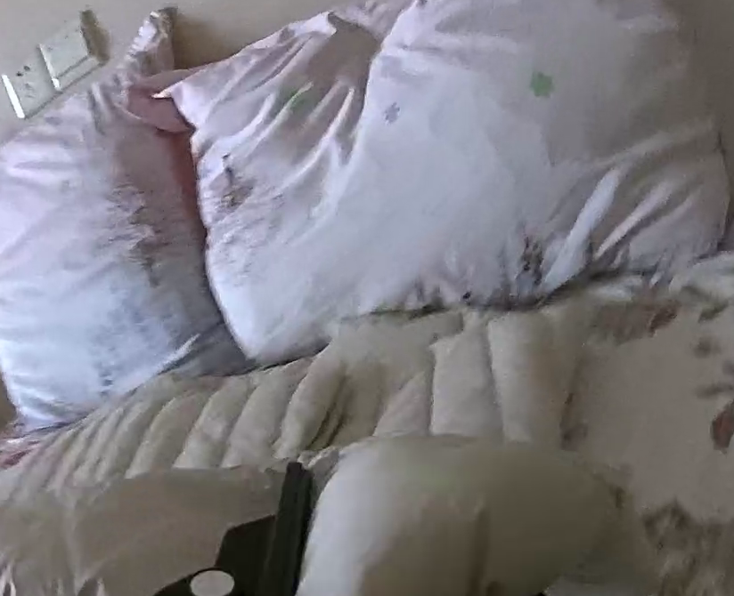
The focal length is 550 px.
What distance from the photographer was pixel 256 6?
0.58 m

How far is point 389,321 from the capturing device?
1.588 ft

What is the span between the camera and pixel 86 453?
430 millimetres

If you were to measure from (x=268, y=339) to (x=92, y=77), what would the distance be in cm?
44.4

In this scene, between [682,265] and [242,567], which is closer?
[242,567]

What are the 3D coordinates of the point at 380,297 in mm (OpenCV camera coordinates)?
(13, -1, 498)

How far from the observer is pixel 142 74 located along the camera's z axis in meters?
0.58

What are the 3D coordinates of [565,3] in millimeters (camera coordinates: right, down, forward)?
(177, -268, 419)

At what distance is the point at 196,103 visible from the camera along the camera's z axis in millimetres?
535

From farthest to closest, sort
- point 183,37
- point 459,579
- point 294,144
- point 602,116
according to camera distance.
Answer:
point 183,37, point 294,144, point 602,116, point 459,579

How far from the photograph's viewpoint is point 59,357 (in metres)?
0.63

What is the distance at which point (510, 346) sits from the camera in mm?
384

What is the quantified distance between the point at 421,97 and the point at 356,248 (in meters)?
0.15

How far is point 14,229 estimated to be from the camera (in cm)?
61.7

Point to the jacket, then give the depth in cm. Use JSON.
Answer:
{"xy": [260, 417], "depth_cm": 36.7}

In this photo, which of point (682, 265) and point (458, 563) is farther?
point (682, 265)

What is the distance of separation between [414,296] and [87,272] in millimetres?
388

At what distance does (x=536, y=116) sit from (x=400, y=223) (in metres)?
0.15
